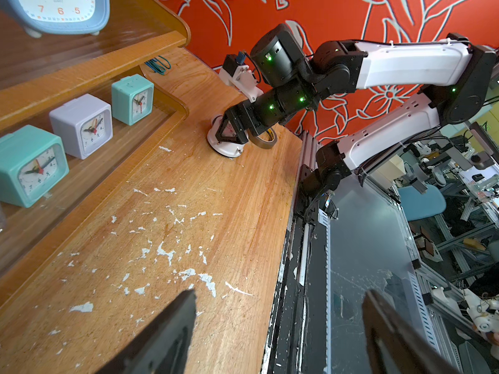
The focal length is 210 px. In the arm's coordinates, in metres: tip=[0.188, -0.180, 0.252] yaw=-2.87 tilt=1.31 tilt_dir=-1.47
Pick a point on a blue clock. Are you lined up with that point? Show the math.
Blue clock: at (28, 159)
Going straight down, the gripper lands at: (161, 365)
Gap right in the picture ≈ -0.191 m
Gap up in the picture ≈ 0.129 m
Picture right, in the arm's axes = (cos(yaw), sin(yaw)) = (cos(-2.87), sin(-2.87)) = (-0.963, -0.268)
Picture up, in the arm's axes = (-sin(yaw), cos(yaw)) = (0.268, -0.963)
Move = gap right × picture right + gap up × picture up = -0.191 × (-0.963, -0.268) + 0.129 × (0.268, -0.963) = (0.219, -0.073) m
Target = tip + move = (0.188, -0.180) + (0.219, -0.073) = (0.407, -0.253) m
Distance to move = √(0.219² + (-0.073)²) = 0.231 m
Lined up (within 0.02 m)? 0.231 ≥ 0.02, so no
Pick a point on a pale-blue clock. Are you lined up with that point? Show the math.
Pale-blue clock: at (132, 90)
Going straight down, the gripper lands at: (161, 365)
Gap right in the picture ≈ -0.172 m
Gap up in the picture ≈ 0.296 m
Picture right, in the arm's axes = (cos(yaw), sin(yaw)) = (cos(-2.87), sin(-2.87)) = (-0.963, -0.268)
Picture up, in the arm's axes = (-sin(yaw), cos(yaw)) = (0.268, -0.963)
Move = gap right × picture right + gap up × picture up = -0.172 × (-0.963, -0.268) + 0.296 × (0.268, -0.963) = (0.245, -0.239) m
Target = tip + move = (0.188, -0.180) + (0.245, -0.239) = (0.433, -0.419) m
Distance to move = √(0.245² + (-0.239)²) = 0.342 m
Lined up (within 0.02 m)? 0.342 ≥ 0.02, so no
